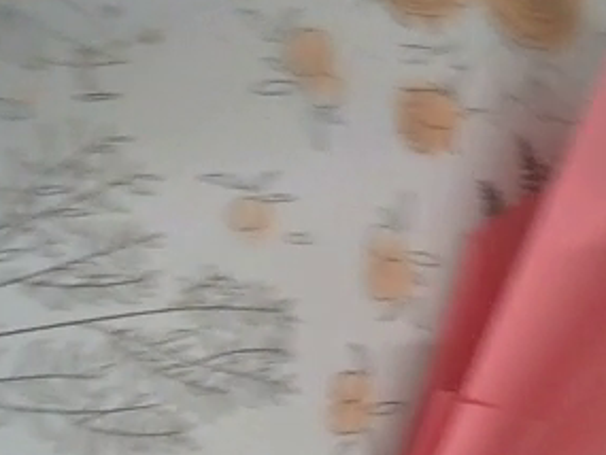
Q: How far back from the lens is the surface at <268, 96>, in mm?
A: around 203 mm
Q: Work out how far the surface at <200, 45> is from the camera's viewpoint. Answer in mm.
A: around 195 mm
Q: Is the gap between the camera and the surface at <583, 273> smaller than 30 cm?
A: yes
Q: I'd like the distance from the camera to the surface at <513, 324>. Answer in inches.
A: around 8.7 in
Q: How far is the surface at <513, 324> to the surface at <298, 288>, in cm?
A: around 6.1 cm
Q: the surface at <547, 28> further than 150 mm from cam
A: yes
